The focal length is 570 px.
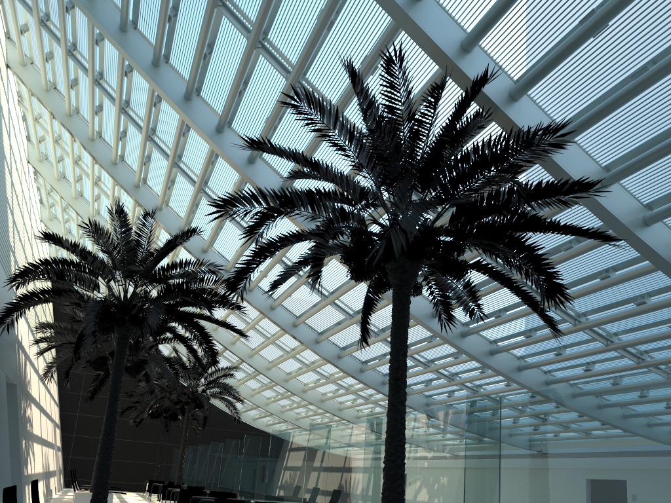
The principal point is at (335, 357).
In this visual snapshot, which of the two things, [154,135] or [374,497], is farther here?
[154,135]

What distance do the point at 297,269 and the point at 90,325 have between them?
3.91 metres

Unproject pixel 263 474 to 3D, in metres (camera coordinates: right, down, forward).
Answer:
(-2.12, 3.42, 16.71)

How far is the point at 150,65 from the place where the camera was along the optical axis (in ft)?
41.3

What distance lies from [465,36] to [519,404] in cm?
523

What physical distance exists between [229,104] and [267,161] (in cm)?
169

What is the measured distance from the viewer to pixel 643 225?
8798 mm

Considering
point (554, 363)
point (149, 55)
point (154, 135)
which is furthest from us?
point (154, 135)

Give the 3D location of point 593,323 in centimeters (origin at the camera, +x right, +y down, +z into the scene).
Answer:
(531, -70, 1177)

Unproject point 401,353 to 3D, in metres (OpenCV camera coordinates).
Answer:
(0.85, -0.05, 7.36)

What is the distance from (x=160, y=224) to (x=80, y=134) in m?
3.56

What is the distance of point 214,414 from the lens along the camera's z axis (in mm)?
36543

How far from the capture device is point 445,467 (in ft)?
26.6

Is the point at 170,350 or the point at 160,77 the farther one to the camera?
the point at 170,350

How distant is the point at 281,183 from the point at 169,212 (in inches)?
258

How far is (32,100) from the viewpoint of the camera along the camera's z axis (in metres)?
19.2

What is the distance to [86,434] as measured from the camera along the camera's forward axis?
33.5 meters

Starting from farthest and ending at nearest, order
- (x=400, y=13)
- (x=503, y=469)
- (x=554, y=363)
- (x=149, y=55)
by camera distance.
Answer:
1. (x=554, y=363)
2. (x=149, y=55)
3. (x=400, y=13)
4. (x=503, y=469)

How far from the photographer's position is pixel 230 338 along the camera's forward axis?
24.7 meters

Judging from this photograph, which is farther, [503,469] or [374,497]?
[374,497]

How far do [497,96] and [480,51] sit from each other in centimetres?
69

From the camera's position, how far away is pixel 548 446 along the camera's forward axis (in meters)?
6.31

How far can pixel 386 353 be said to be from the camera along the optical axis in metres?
18.8
